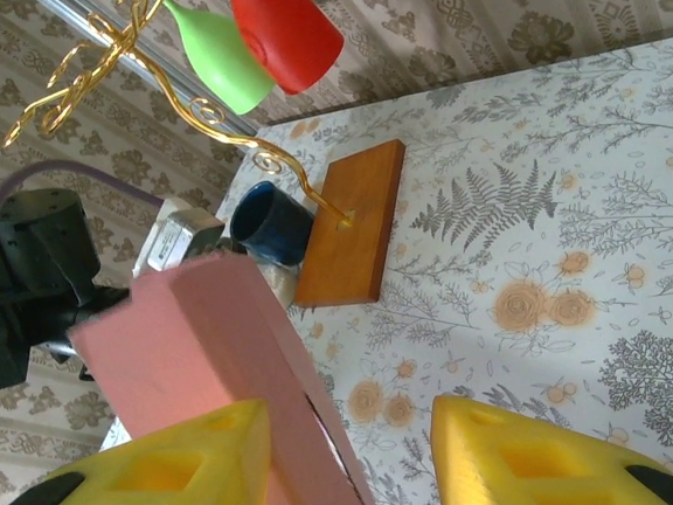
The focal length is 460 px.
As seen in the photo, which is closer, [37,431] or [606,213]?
[606,213]

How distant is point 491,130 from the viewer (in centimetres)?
49.0

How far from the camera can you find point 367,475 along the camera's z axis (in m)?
0.407

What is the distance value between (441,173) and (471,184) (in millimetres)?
48

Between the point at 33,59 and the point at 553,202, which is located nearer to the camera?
the point at 553,202

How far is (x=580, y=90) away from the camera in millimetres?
435

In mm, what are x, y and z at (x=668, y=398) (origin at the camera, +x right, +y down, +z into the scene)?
(213, 93, 286)

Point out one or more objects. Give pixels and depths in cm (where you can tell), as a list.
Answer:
- glossy dark-blue cup (270, 223): 55.9 cm
- glossy red glass (285, 25)
- glossy green glass (215, 63)

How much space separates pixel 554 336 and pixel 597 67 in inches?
10.73

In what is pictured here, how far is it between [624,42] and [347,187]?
33.4 centimetres

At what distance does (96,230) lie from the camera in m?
0.810

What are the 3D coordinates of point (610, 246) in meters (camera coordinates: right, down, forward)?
(0.216, -0.005, 0.352)

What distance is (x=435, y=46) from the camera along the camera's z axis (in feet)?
1.776

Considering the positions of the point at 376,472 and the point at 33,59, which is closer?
the point at 376,472

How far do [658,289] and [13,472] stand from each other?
0.941m

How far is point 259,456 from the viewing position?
0.276 feet

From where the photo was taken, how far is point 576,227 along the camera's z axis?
1.240 feet

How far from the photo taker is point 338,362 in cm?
49.2
